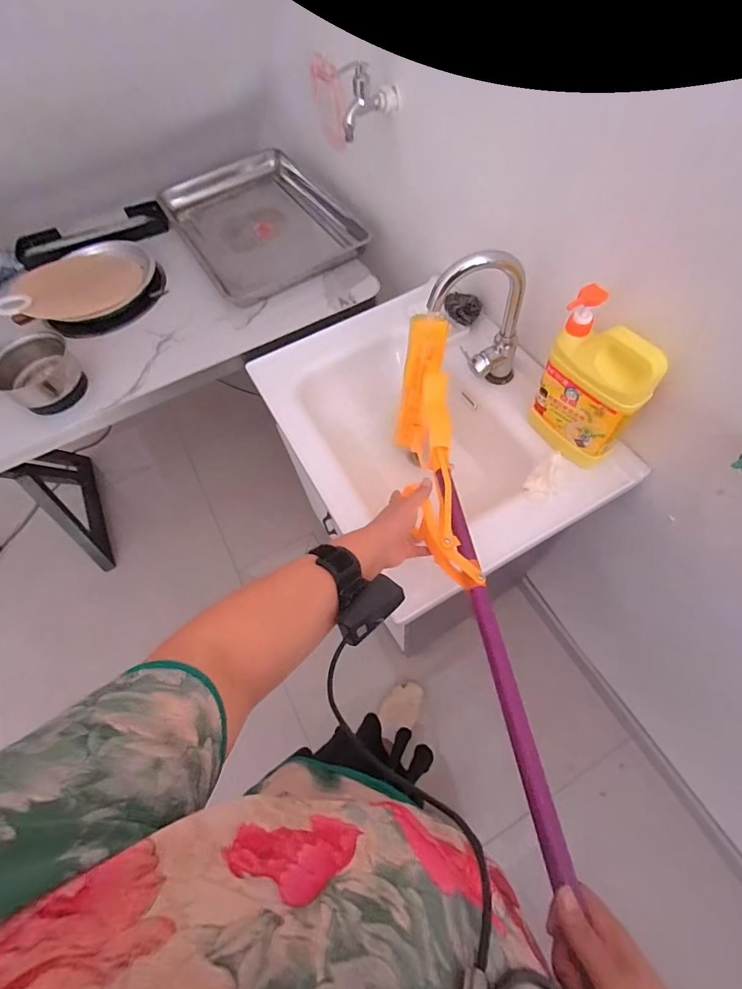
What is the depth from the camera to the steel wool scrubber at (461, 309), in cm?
85.8
